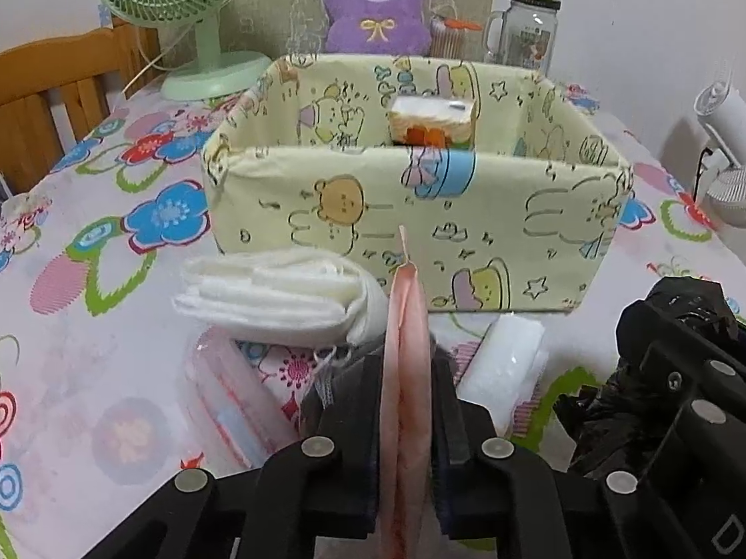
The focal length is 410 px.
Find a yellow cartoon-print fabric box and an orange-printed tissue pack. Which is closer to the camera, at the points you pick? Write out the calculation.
Yellow cartoon-print fabric box: pixel (418, 210), depth ≈ 16.9 cm
Orange-printed tissue pack: pixel (431, 120), depth ≈ 24.1 cm
Depths: 16.9 < 24.1
Closer: yellow cartoon-print fabric box
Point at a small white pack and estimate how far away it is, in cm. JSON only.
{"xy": [505, 356], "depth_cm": 18.8}
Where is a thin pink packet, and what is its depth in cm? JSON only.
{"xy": [406, 330], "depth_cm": 9.1}
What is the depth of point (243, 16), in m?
0.537
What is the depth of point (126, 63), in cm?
51.4
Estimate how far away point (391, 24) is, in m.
0.464
